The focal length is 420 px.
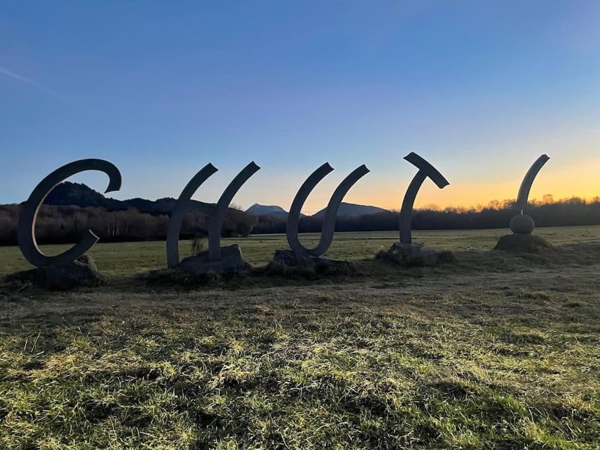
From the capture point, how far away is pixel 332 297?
7.93m

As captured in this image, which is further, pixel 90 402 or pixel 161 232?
pixel 161 232

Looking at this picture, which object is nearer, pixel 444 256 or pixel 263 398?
pixel 263 398

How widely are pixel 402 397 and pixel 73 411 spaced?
2.52m

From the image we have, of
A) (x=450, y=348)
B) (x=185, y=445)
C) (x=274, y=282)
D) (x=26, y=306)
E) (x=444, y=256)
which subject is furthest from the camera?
(x=444, y=256)

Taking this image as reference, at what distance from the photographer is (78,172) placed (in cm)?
1070

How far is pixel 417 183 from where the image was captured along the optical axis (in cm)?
1317

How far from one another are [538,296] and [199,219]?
24999mm

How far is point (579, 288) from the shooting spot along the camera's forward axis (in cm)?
871

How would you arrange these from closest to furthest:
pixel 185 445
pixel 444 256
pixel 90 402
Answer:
1. pixel 185 445
2. pixel 90 402
3. pixel 444 256

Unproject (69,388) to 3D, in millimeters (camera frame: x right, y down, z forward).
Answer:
(-1964, 1391, 3572)

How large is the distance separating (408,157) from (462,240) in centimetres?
1519

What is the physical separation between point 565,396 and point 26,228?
11371mm

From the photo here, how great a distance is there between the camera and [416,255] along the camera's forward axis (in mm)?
12195

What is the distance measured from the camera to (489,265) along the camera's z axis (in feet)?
41.3

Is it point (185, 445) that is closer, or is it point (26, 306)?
point (185, 445)

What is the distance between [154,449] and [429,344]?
10.4 ft

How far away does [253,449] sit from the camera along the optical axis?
8.84 feet

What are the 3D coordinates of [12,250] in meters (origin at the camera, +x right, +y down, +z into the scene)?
(-17.94, 1.56, 26.20)

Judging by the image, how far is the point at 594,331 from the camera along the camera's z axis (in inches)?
211

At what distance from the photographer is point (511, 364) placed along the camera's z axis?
162 inches

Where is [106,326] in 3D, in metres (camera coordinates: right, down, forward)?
(-2.65, 1.39, 5.74)

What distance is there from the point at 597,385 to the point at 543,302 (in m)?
4.20
